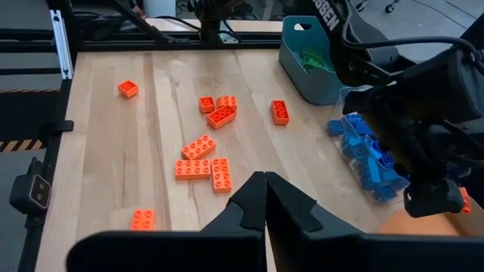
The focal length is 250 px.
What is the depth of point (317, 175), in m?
0.51
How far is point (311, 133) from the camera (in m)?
0.59
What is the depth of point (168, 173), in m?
0.46
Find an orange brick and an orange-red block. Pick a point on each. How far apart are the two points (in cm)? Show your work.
Orange brick: pixel (200, 146), depth: about 49.0 cm
Orange-red block: pixel (190, 169), depth: about 45.2 cm
Difference in the image plane: about 4.2 cm
Depth difference = 49.0 - 45.2 = 3.8 cm
Distance = sqrt(difference in the image plane^2 + depth difference^2) = sqrt(4.2^2 + 3.8^2) = 5.7 cm
